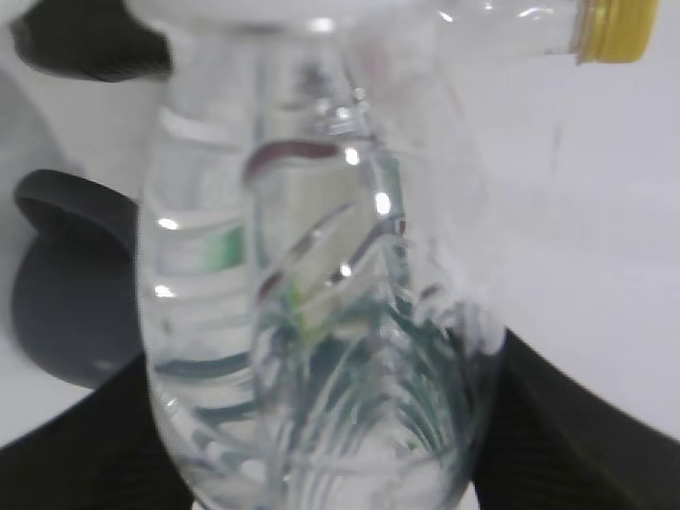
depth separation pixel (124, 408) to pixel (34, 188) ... 5.1 inches
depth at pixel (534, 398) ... 3.1 inches
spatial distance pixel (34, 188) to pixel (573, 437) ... 8.2 inches
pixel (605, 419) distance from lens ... 2.9 inches
